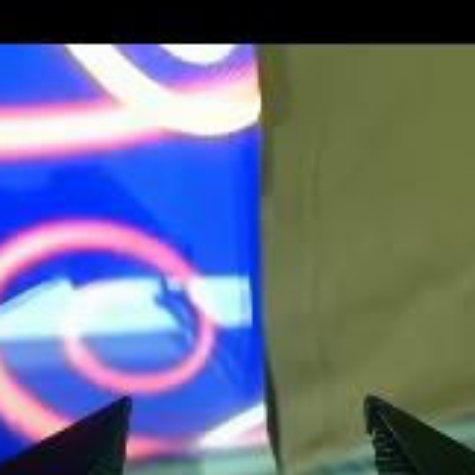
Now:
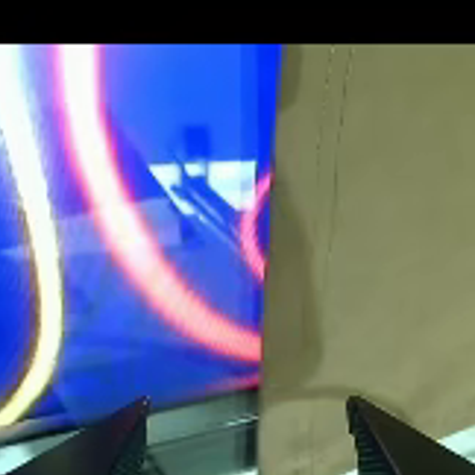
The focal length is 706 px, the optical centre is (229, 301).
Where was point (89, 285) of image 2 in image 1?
moved
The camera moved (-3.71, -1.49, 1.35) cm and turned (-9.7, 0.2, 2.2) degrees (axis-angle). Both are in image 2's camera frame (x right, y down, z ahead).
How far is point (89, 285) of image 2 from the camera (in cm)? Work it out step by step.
In image 1: it moved, so can't triangulate
Depth by eye ≈ 18.7 cm
